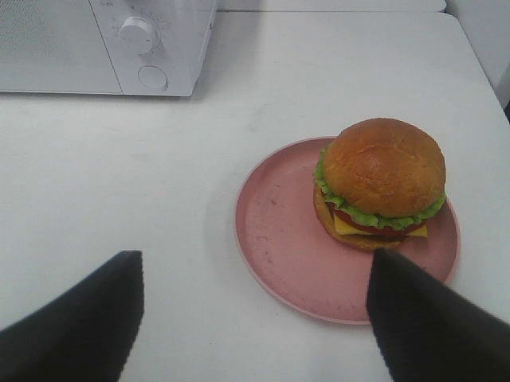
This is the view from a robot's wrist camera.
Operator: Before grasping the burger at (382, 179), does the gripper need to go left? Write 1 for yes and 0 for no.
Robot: 0
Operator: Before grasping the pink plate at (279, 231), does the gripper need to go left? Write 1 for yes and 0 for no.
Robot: 0
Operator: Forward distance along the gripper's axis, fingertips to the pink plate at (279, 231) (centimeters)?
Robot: Close to 25.7 cm.
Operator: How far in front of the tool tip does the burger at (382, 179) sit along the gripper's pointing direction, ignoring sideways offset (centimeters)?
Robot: Still 20.3 cm.
